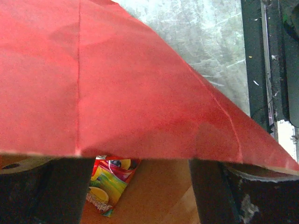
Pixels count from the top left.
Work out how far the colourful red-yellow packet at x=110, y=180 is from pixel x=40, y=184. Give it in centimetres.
17.5 cm
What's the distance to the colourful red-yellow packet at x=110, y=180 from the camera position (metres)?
0.236 m
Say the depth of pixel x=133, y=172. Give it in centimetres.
24.6 cm
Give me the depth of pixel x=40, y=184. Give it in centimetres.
7.1 cm
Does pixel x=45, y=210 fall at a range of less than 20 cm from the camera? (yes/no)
Yes
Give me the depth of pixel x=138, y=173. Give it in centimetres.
24.9 cm
